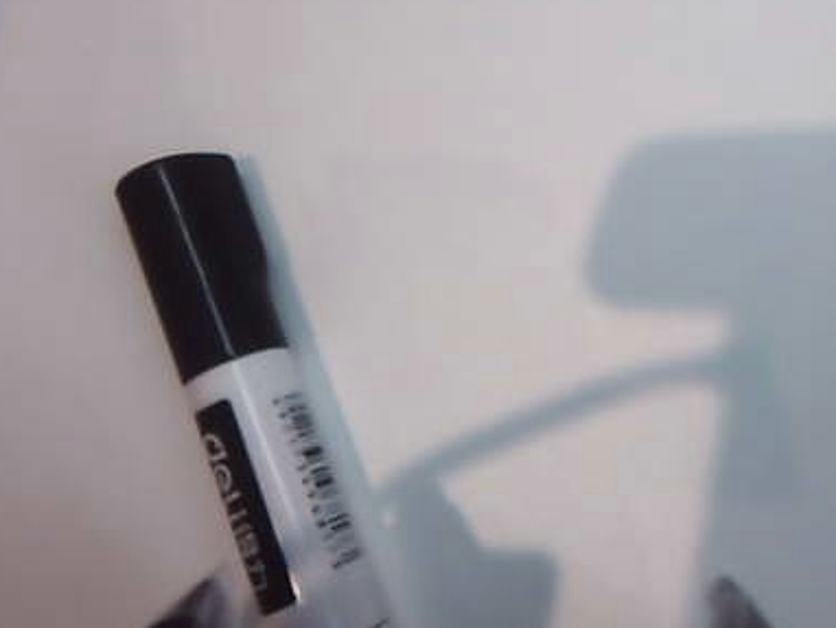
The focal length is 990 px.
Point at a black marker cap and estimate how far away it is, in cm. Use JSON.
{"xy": [184, 204], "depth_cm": 13.8}
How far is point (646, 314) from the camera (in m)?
0.137
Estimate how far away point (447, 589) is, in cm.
13.6
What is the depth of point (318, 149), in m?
0.150
